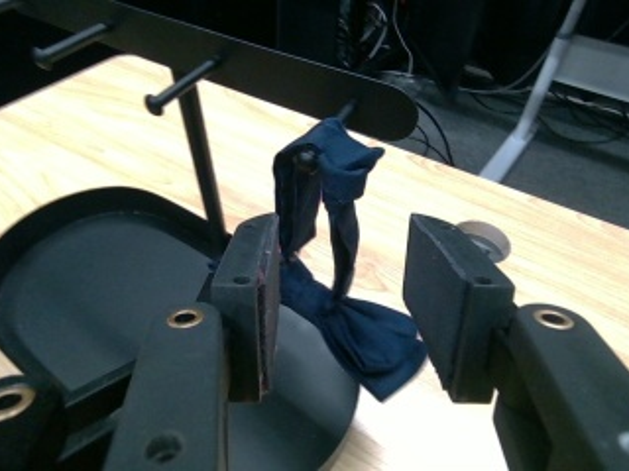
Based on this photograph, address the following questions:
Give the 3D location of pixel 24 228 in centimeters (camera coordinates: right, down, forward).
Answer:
(-23.1, -0.6, 33.5)

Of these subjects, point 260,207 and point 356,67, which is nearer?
point 260,207

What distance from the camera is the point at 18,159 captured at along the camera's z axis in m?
0.435

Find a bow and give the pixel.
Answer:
(331, 203)

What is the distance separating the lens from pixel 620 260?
0.346m

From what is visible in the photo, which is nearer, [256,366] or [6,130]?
[256,366]

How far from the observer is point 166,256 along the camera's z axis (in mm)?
342

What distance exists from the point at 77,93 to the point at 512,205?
51.8 centimetres

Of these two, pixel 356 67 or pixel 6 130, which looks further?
pixel 356 67

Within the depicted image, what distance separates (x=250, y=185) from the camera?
16.09 inches

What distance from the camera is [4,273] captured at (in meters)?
0.326

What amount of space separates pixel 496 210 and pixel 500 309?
339 mm

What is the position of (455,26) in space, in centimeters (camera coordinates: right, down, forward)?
(47.2, -70.4, 143.5)

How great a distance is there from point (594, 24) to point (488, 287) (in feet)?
5.529

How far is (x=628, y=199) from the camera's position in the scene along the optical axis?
1.309 m

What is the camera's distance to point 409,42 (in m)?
1.707

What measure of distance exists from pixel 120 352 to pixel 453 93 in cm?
157.1

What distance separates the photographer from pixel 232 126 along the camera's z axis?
18.76 inches
